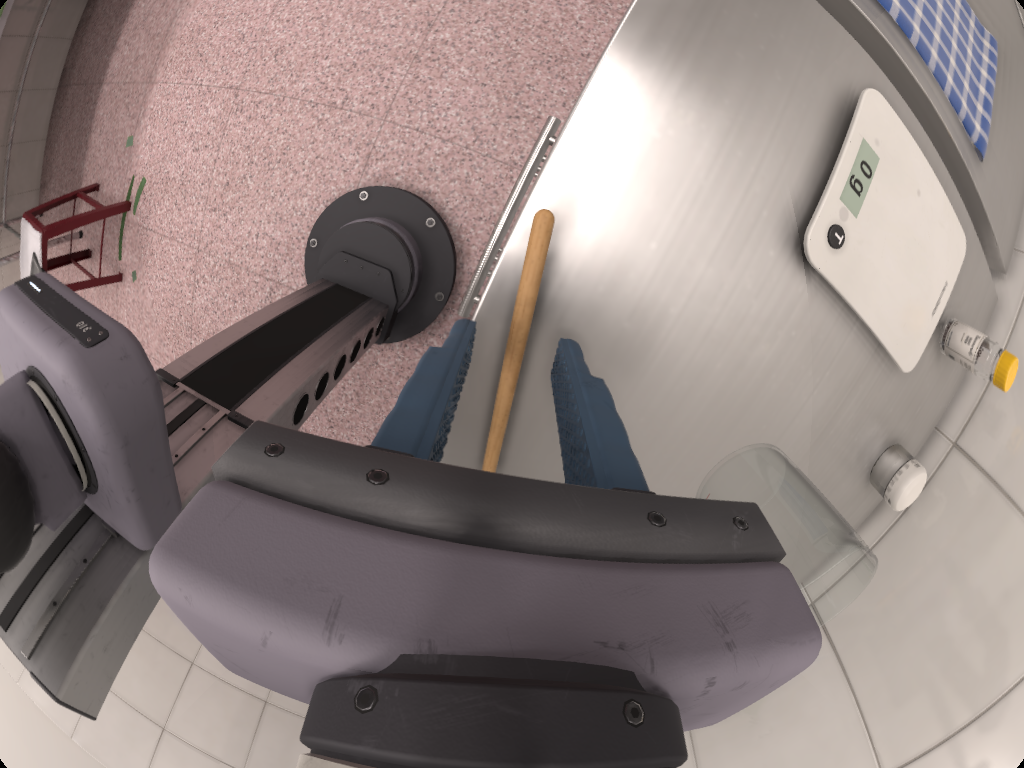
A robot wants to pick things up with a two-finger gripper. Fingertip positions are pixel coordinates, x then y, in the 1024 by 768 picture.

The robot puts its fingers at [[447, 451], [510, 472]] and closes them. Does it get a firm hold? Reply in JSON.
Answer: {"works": false, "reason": "off_balance"}

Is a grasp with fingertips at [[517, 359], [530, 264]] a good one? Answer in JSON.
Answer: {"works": false, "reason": "too_narrow"}

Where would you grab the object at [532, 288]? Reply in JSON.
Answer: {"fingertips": [[488, 348], [538, 357]]}

